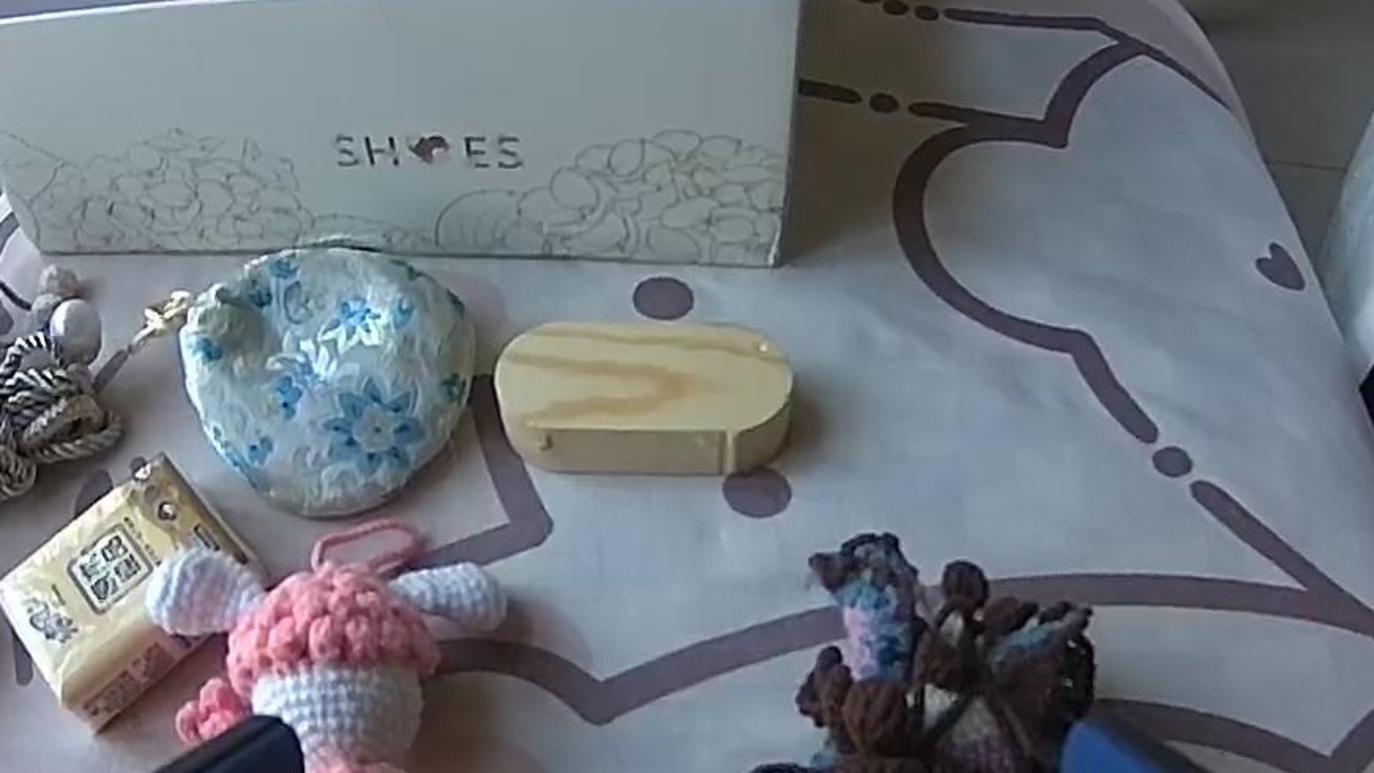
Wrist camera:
To get the pink crochet doll over to the wooden block at 593,396, would it have to go right or left in the image?
A. right B. left
A
Which way, up or down in the image, would the pink crochet doll have to slide to end up at the wooden block at 593,396?
A. down B. up
B
Robot gripper fingers open to 10 cm: is the wooden block at 593,396 too wide to fit between them?
A. Yes B. No
B
